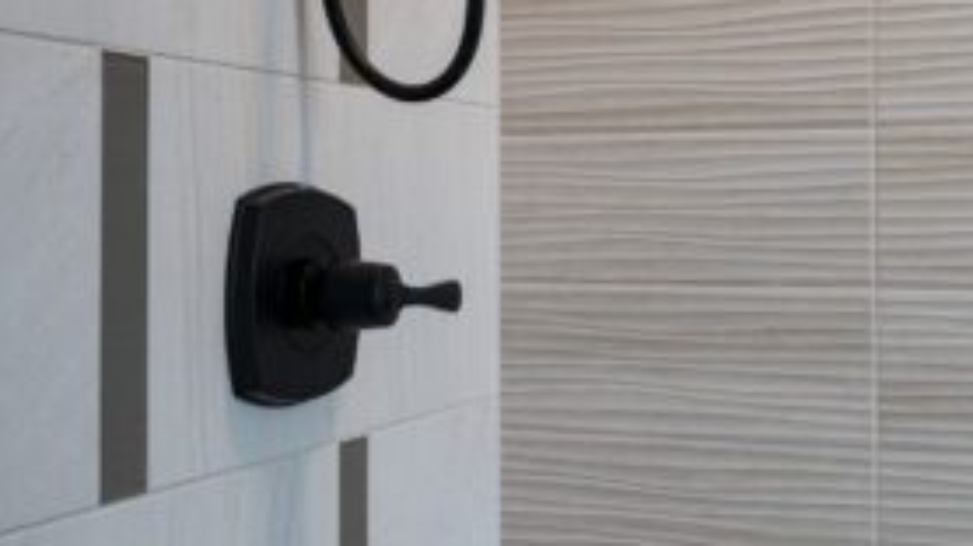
How wide should I open the fingers to get around the black shower handle lever seen at (x=306, y=295)? -> 0.16 meters
